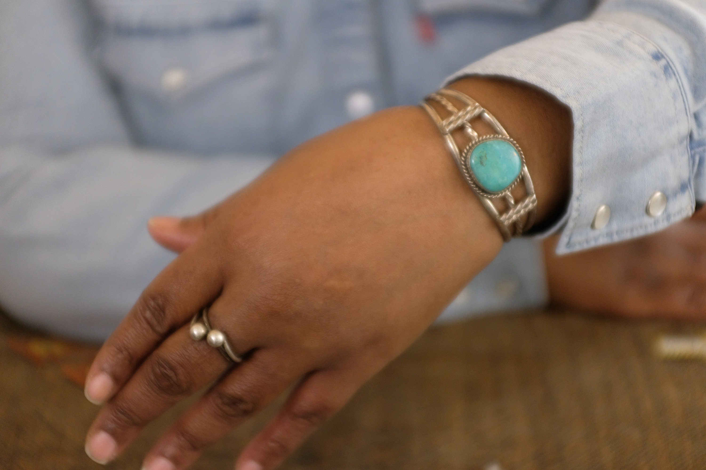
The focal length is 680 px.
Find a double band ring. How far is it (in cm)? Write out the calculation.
Position in the image: (212, 336)
Edges: (192, 318), (241, 362)
Apparent size = sqrt((241 - 192)^2 + (362 - 318)^2) = 66 px
True size: about 2.3 cm
Distance = focal length * true size / apparent size = 680 * 2.3 / 66 = 23.7 cm
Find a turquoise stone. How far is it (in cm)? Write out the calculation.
Position in the image: (495, 164)
Edges: (477, 145), (512, 183)
Apparent size = sqrt((512 - 477)^2 + (183 - 145)^2) = 52 px
True size: about 1.8 cm
Distance = focal length * true size / apparent size = 680 * 1.8 / 52 = 23.5 cm
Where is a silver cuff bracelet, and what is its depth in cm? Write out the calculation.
Position in the image: (487, 162)
Edges: (442, 90), (528, 228)
Apparent size = sqrt((528 - 442)^2 + (228 - 90)^2) = 163 px
True size: about 5.8 cm
Distance = focal length * true size / apparent size = 680 * 5.8 / 163 = 24.2 cm
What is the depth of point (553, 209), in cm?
26.7
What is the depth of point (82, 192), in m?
0.346
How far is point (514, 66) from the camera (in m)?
0.250
